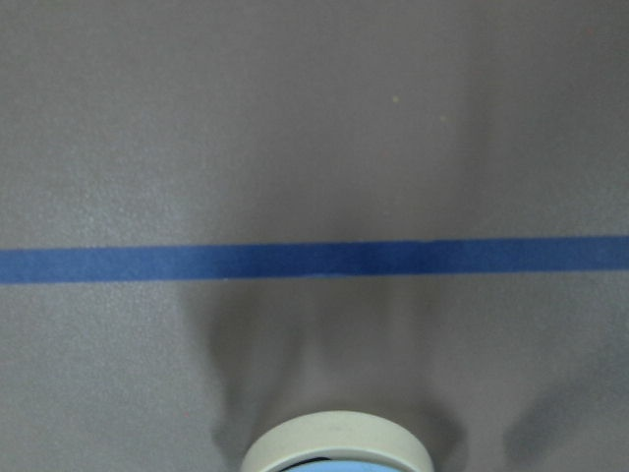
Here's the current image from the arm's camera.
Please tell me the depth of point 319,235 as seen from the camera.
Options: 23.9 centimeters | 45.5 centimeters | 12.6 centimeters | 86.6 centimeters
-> 12.6 centimeters
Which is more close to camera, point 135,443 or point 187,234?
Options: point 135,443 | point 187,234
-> point 187,234
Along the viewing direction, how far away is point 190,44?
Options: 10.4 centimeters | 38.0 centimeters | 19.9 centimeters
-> 10.4 centimeters
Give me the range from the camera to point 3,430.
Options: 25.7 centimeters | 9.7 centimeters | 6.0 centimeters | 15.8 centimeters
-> 15.8 centimeters
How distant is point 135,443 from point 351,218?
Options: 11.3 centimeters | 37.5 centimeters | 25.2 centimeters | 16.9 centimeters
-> 11.3 centimeters
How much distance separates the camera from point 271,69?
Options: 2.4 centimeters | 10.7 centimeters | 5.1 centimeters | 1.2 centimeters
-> 10.7 centimeters
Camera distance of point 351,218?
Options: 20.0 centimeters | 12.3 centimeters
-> 12.3 centimeters
